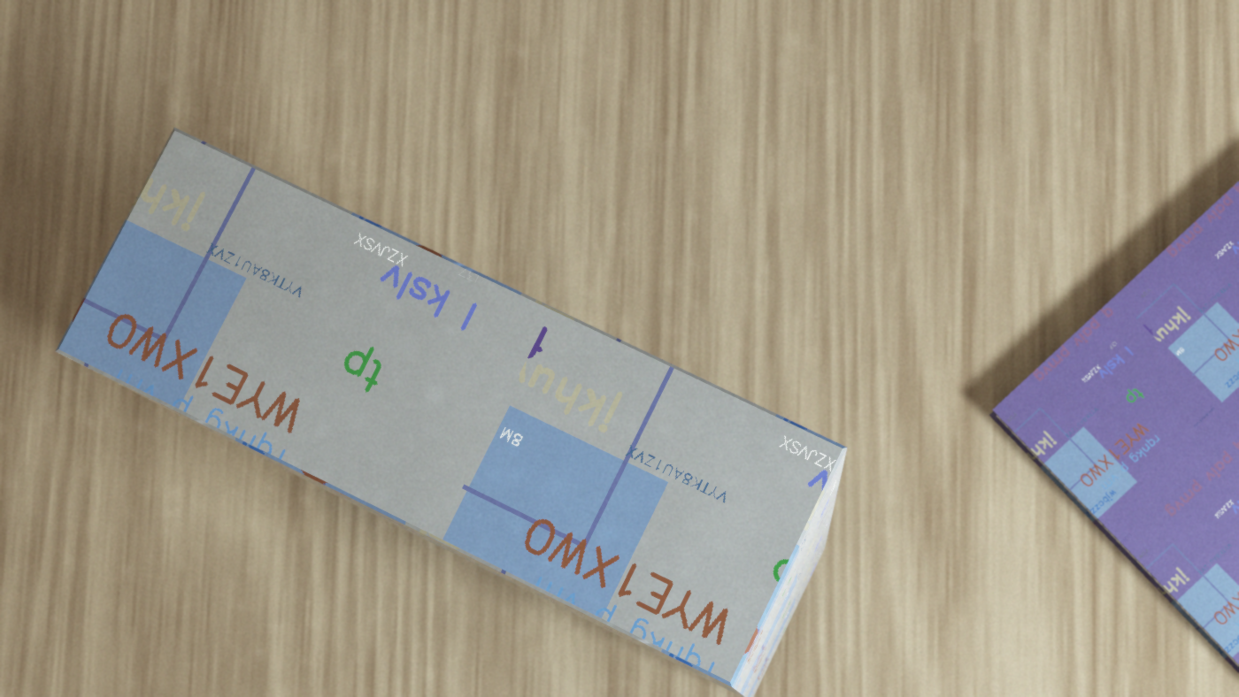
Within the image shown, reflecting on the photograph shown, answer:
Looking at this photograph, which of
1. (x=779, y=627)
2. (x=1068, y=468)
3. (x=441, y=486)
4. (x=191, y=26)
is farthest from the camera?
(x=191, y=26)

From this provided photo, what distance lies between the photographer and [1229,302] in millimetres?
805

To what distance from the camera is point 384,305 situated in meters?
0.533

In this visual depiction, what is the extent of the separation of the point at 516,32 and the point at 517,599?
0.216 m

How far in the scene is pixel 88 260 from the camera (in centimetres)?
85.4

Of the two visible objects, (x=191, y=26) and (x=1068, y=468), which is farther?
(x=191, y=26)

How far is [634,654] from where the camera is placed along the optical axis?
81.4 cm

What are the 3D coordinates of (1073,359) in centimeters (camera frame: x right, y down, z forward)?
(16.4, 0.4, 80.6)

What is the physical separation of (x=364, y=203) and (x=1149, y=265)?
29.3cm

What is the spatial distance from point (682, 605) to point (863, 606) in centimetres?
30.6

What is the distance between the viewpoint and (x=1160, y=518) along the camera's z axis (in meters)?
0.794

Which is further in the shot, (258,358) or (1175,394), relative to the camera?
(1175,394)

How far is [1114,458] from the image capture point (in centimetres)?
79.9

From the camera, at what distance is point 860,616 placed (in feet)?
2.658

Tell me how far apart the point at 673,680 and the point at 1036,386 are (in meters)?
0.169

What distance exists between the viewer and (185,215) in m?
0.540

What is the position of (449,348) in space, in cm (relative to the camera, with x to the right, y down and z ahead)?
(-4.0, 0.0, 53.0)
